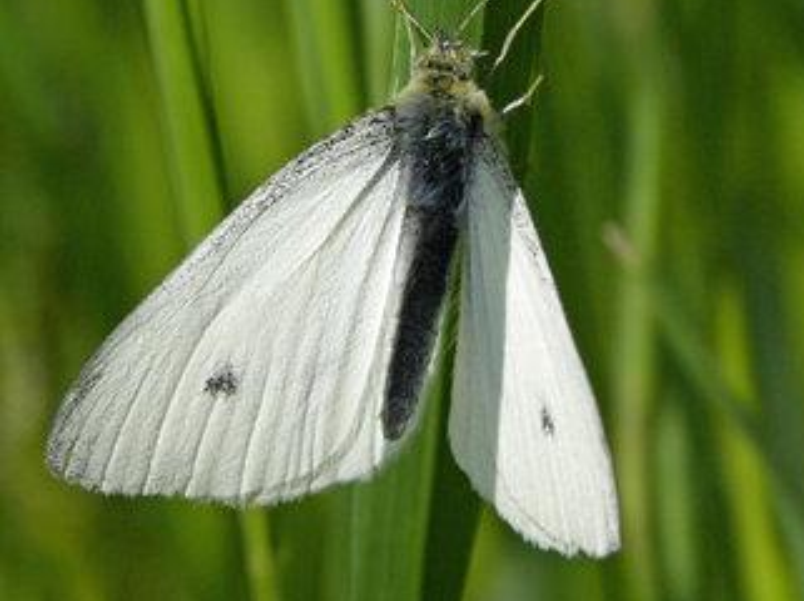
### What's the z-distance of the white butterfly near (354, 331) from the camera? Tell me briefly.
The white butterfly near (354, 331) appears at a camera distance of 12.9 cm.

